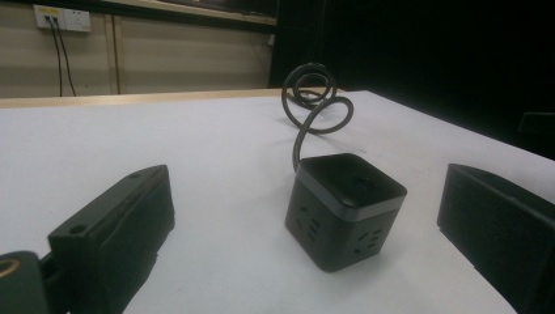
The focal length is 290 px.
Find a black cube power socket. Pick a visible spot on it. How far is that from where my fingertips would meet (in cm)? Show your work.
Where the fingertips would meet: at (301, 175), depth ~ 11.4 cm
Black cube power socket: at (347, 199), depth ~ 16.8 cm
Forward = object depth - fingertip depth = 16.8 - 11.4 = 5.4 cm
Right of the fingertips ~ 3.2 cm
Down from the fingertips ~ 1.8 cm
Distance = sqrt(forward**2 + right**2 + down**2) = sqrt(5.4**2 + 3.2**2 + 1.8**2) = 6.5 cm
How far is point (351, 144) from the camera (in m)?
0.396
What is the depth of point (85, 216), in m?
0.058
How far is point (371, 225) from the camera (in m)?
0.182
